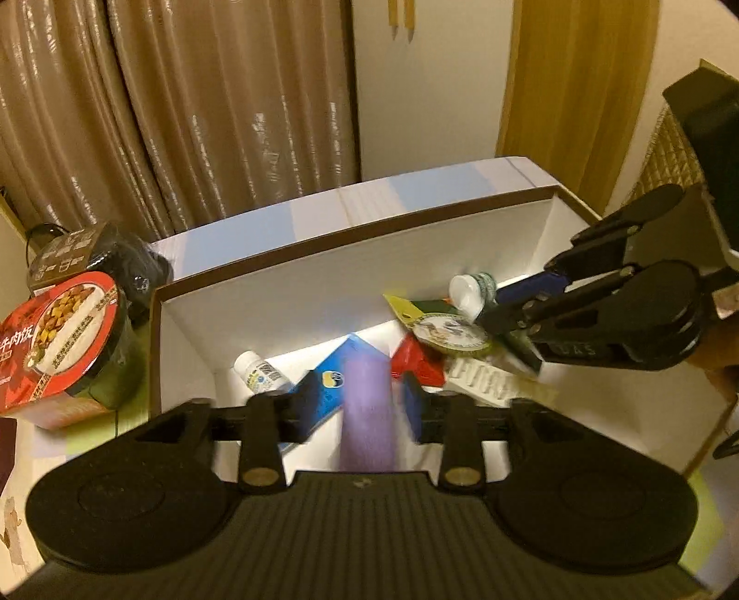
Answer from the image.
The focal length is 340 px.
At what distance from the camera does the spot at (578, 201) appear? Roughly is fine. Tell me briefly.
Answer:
About 25 centimetres.
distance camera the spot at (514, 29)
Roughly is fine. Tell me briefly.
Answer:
Looks like 38 centimetres.
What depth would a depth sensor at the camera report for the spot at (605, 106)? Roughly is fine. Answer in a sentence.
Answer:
It's about 54 centimetres away.
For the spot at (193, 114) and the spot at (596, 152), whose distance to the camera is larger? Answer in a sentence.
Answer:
I'd go with the spot at (193, 114).
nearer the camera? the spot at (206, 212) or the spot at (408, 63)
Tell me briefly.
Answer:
The spot at (408, 63), by the look of it.
